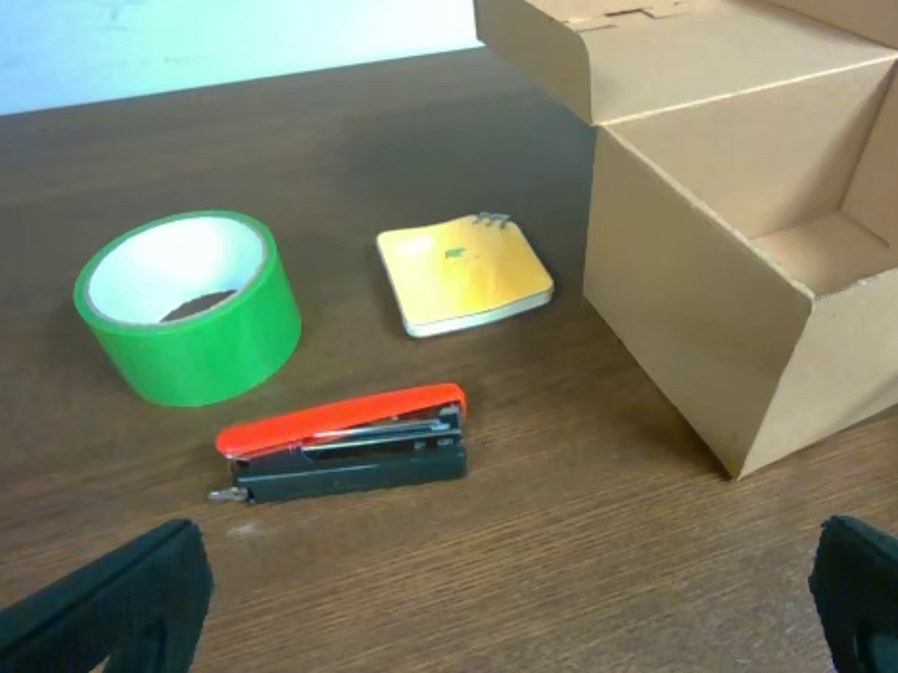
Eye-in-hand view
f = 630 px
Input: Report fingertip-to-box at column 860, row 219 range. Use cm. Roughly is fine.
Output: About 37 cm
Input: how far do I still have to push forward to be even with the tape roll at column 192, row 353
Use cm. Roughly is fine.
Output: About 17 cm
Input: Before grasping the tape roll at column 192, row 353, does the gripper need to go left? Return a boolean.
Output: True
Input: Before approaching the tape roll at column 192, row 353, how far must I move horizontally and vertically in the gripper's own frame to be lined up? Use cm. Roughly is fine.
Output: 14 cm left and 6 cm down
